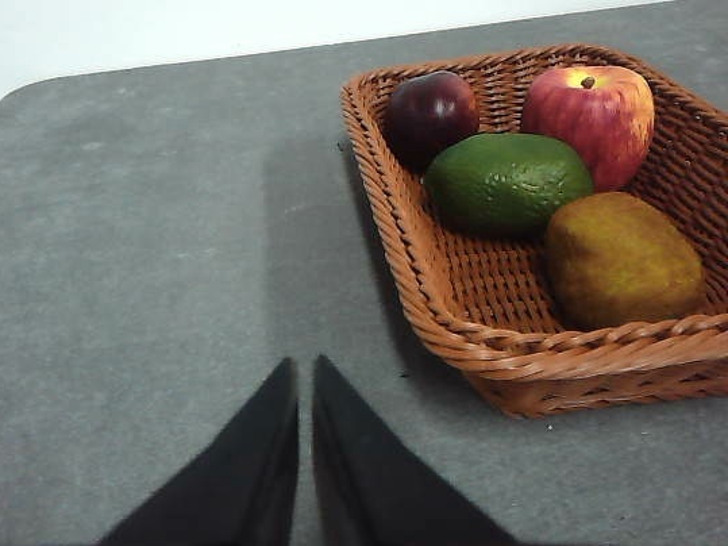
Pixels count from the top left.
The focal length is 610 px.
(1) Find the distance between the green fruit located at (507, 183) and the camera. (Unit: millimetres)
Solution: Roughly 305 millimetres.
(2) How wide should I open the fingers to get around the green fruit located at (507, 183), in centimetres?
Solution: About 5.6 centimetres, judging by the image.
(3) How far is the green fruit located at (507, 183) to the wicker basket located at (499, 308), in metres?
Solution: They're about 0.063 metres apart.
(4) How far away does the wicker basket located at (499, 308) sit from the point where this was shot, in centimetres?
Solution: The wicker basket located at (499, 308) sits about 28.9 centimetres away.
